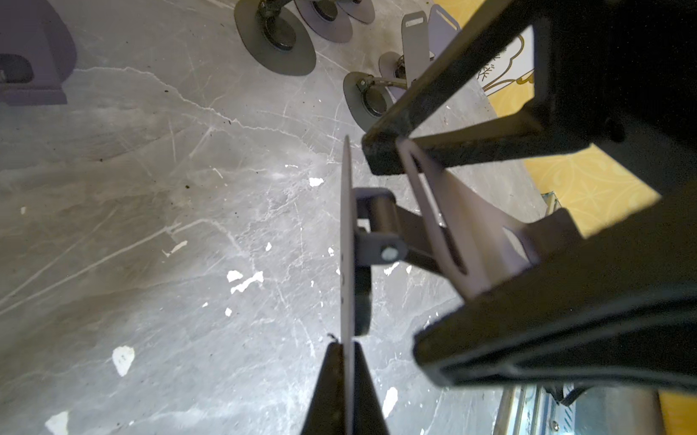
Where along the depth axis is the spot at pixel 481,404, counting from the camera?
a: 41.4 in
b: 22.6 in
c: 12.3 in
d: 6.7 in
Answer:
c
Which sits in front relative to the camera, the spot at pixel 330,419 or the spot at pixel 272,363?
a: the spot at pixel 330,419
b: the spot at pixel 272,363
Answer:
a
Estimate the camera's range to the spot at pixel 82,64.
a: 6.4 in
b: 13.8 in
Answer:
a
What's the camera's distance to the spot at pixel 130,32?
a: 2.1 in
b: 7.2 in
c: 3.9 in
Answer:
b
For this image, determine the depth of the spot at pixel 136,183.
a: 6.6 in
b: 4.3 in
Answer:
a
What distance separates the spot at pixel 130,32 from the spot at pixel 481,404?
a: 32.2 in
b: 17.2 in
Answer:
b
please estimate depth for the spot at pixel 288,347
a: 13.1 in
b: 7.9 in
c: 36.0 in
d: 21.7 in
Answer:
b
